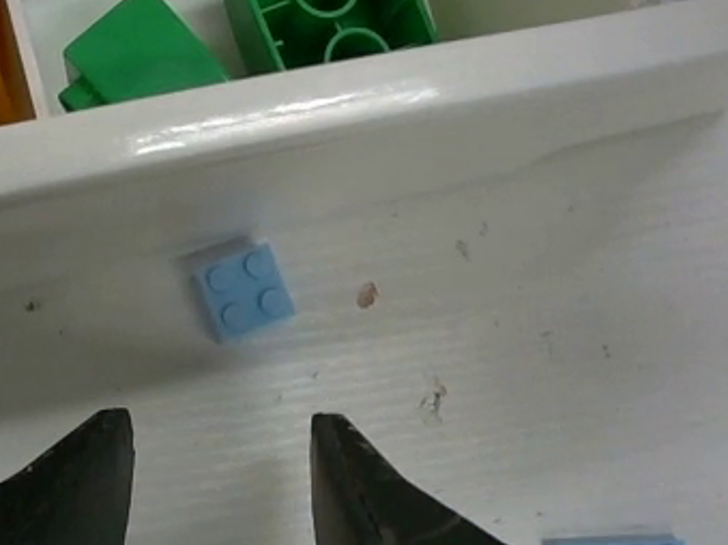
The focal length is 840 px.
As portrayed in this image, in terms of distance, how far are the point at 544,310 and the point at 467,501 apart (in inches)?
1.81

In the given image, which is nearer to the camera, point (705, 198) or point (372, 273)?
point (372, 273)

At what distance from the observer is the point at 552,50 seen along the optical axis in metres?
0.09

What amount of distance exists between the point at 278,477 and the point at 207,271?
4.5 centimetres

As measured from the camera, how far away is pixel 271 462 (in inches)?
6.75

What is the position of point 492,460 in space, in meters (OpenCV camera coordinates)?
(0.028, 0.041, 0.185)

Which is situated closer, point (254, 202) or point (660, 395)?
point (254, 202)

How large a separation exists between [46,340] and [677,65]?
12.2cm

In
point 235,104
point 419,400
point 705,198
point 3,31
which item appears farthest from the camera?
point 705,198

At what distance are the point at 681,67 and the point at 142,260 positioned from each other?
0.356 feet

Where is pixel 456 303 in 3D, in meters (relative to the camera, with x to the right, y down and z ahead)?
(0.020, 0.007, 0.188)

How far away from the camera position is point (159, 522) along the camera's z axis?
0.536 ft

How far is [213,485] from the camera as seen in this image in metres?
0.17

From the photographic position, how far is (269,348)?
175 millimetres

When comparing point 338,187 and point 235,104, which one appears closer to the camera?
point 235,104

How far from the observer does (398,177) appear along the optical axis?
15.1cm

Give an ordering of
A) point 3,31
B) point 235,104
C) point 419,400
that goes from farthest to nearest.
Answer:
point 419,400, point 3,31, point 235,104

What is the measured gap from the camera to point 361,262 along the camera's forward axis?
0.18 m

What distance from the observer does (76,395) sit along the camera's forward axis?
163mm

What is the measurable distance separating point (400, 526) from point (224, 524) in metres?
0.09

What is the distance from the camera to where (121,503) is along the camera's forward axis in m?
0.14

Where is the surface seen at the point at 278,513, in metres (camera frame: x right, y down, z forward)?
(-0.018, 0.050, 0.170)

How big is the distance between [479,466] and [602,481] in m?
0.03
